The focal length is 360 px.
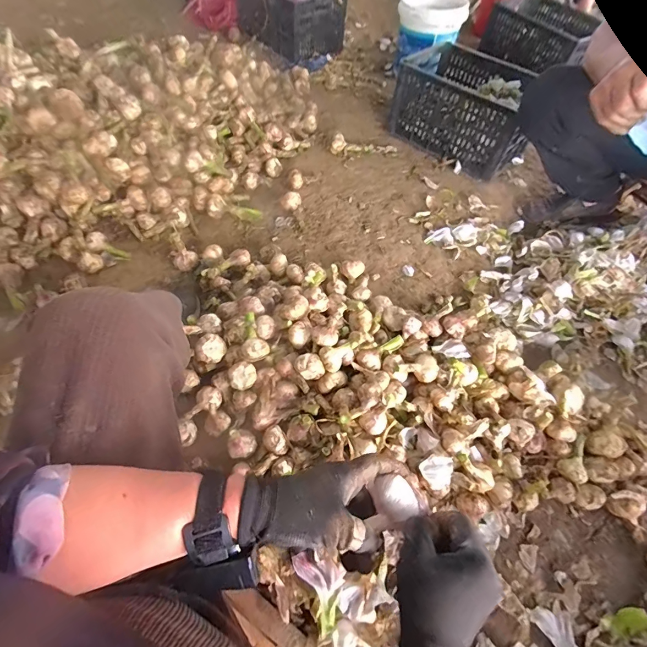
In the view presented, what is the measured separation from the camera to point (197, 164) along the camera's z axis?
1.019 meters

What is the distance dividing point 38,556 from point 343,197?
1.062 metres

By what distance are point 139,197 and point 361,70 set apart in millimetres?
1223

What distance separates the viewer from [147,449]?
0.372 metres

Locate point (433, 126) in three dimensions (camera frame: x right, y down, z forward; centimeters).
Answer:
(37.2, -66.7, 121.2)

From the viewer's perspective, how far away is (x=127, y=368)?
0.360 meters

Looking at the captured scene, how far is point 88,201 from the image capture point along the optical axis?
34.87 inches

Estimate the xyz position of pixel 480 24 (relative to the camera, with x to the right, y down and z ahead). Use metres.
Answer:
(0.718, -1.366, 1.633)

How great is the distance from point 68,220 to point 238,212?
42.6cm

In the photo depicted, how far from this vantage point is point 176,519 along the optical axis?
287 mm

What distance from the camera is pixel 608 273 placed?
2.807 ft

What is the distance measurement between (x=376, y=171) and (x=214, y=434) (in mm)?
952

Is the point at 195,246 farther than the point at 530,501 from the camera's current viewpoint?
Yes

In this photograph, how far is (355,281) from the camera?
89.2cm

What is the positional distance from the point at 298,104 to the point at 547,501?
142.1 centimetres

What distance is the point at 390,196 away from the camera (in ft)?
3.618

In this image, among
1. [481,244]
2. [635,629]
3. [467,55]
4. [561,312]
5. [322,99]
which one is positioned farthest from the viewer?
[322,99]

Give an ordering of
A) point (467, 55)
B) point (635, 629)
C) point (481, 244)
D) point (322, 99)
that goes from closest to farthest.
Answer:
point (635, 629)
point (481, 244)
point (467, 55)
point (322, 99)

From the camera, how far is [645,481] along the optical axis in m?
0.671

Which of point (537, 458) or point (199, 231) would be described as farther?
point (199, 231)

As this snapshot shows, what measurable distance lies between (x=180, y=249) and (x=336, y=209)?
0.461 metres

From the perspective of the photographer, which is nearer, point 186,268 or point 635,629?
point 635,629

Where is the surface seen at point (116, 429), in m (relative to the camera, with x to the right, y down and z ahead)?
(-0.200, 0.103, 0.346)
